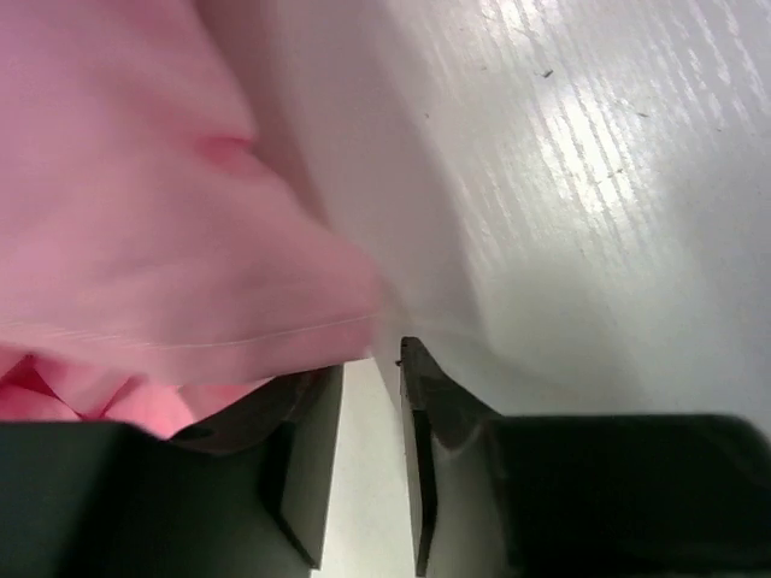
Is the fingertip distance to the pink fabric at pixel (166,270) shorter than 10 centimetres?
yes
